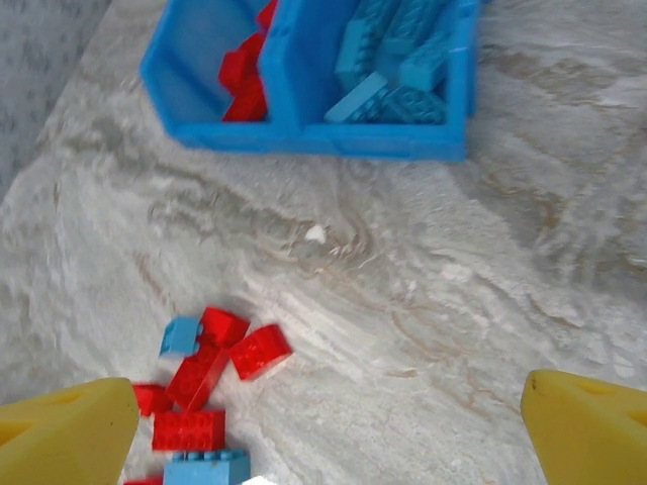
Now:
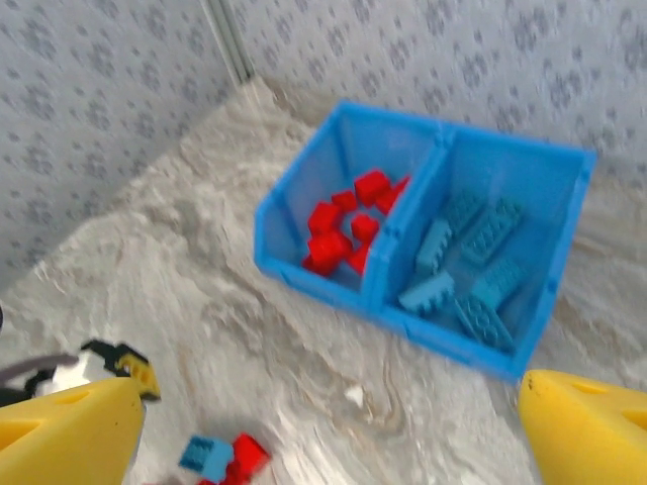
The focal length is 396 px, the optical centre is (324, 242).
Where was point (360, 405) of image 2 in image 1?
[323, 242]
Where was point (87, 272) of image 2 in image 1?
[31, 222]
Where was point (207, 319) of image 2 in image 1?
[155, 220]
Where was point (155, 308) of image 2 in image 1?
[103, 230]
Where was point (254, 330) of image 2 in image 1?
[201, 212]
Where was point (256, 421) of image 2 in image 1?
[225, 295]
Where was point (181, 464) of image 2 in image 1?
[160, 354]
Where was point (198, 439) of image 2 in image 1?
[169, 326]
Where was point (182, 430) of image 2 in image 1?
[159, 328]
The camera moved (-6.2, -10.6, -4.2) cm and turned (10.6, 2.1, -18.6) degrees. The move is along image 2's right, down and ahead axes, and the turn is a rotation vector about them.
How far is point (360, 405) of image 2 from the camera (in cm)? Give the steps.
Match in image 1: (323, 242)
Lens distortion: small
Without the rotation = (323, 242) rotated by (-10.6, -2.1, 18.6) degrees = (297, 312)
Shift in y = 312 − 405 = -93 px
Pixels from centre = 312 − 242 = 70 px
Depth = (focal length × move down − pixels from centre × move ahead) / shift = (396 × (-10.6) − 70 × (-4.2)) / (-93) = (-4197.6 − (-294)) / (-93) = -3903.6 / (-93) = 42.0 cm
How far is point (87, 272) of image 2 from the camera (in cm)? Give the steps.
Match in image 1: (31, 222)
Lens distortion: small
Without the rotation = (31, 222) rotated by (-10.6, -2.1, 18.6) degrees = (23, 198)
Shift in y = 198 − 272 = -74 px
Pixels from centre = 198 − 242 = -44 px
Depth = (focal length × move down − pixels from centre × move ahead) / shift = (396 × (-10.6) − (-44) × (-4.2)) / (-74) = (-4197.6 − 184.8) / (-74) = -4382.4 / (-74) = 59.2 cm
